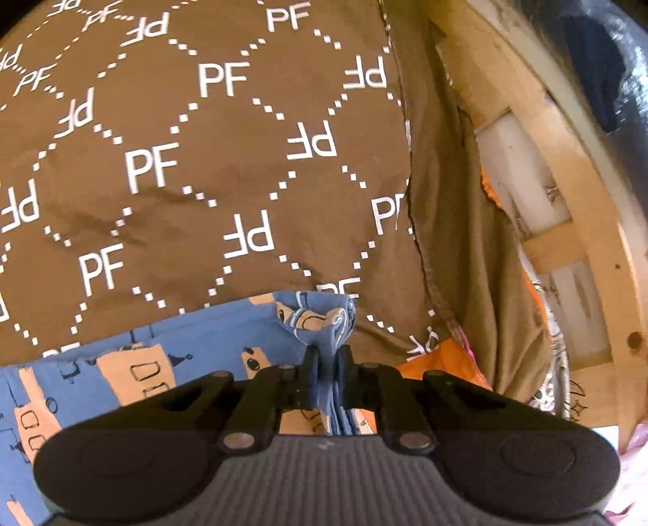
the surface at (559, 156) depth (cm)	23.2
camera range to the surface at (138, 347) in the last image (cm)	14.5
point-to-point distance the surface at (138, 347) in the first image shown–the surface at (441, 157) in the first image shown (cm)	26.0
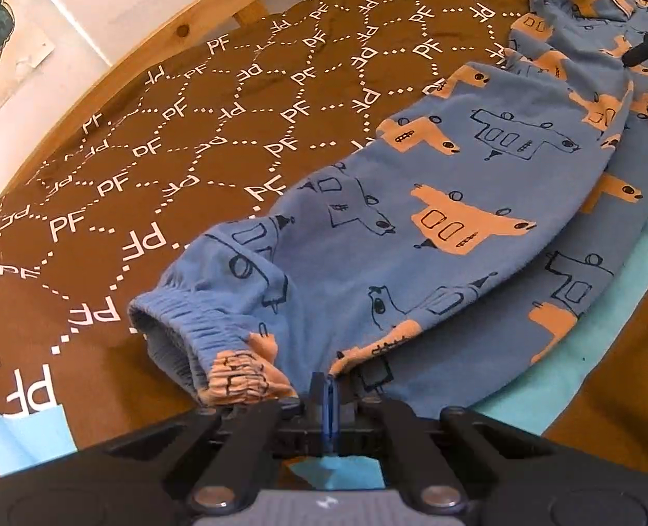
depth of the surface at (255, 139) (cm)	35.1
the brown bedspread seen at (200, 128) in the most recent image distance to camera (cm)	38.0
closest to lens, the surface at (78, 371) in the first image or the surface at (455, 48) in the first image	surface at (78, 371) in the first image
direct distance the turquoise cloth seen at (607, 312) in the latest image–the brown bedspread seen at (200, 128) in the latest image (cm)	39.3
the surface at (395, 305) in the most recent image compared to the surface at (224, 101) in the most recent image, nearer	surface at (395, 305) in the most recent image
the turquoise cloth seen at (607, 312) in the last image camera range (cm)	16.5
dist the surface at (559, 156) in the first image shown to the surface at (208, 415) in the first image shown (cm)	36.7
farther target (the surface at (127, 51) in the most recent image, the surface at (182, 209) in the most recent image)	surface at (127, 51) in the most recent image
